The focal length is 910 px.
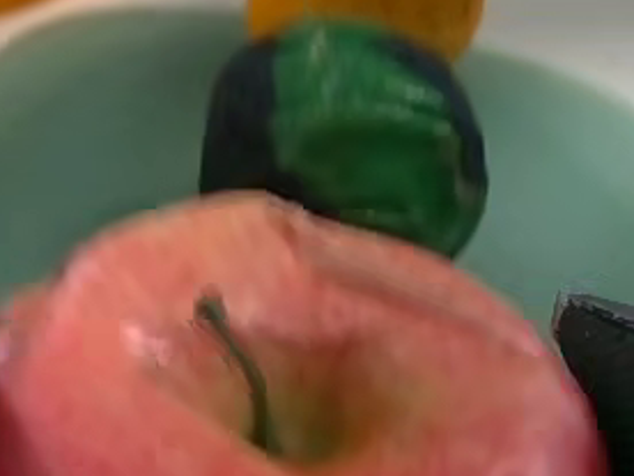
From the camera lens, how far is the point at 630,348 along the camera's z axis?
89 millimetres

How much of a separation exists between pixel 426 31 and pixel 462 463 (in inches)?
7.73

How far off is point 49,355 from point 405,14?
19.3cm

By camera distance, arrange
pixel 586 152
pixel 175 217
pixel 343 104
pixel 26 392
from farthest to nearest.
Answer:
pixel 586 152, pixel 343 104, pixel 175 217, pixel 26 392

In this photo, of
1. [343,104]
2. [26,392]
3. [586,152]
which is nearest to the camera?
[26,392]

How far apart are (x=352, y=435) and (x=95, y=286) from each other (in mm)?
31

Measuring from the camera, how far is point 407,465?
81 millimetres

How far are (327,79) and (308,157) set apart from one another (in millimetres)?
16

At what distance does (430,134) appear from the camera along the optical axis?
17.3 centimetres

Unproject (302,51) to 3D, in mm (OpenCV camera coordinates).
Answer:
(-3, -36, 177)

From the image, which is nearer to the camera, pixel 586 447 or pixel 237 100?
pixel 586 447

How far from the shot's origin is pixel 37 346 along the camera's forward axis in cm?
8.6

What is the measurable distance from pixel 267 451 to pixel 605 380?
0.033 m

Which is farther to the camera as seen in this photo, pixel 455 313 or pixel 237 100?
pixel 237 100

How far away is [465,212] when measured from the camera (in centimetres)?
18.2

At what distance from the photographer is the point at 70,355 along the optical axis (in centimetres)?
8.6

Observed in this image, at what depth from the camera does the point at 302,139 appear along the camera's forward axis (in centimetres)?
16.9

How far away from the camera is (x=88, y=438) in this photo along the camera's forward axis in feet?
0.254

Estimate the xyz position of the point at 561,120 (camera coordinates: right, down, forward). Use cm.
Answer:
(7.3, -3.6, 29.2)

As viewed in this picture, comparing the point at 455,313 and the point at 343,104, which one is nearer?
the point at 455,313

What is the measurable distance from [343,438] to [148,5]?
25.8 cm

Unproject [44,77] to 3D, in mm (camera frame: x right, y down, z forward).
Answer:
(-81, -49, 264)

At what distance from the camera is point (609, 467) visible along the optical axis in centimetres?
9.0
